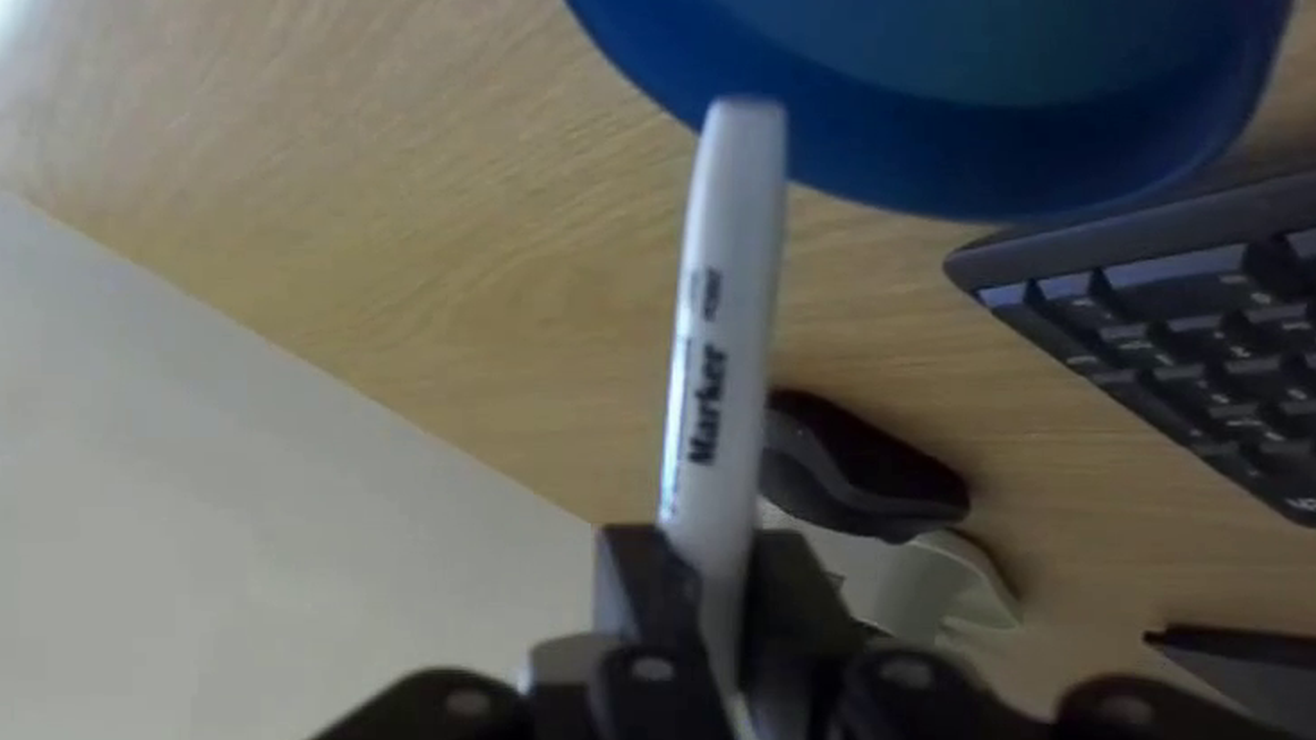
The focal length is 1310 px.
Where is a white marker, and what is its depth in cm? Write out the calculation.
Position in the image: (734, 221)
Edges: (698, 579), (748, 100)
Apparent span = √((748 − 698)² + (579 − 100)²) = 482 px
True span ≈ 5.6 cm
Distance from the camera = focal length × true span / apparent span = 1310 × 5.6 / 482 = 15.2 cm
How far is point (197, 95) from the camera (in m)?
0.499
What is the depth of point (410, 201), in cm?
50.5
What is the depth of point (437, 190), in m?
0.480
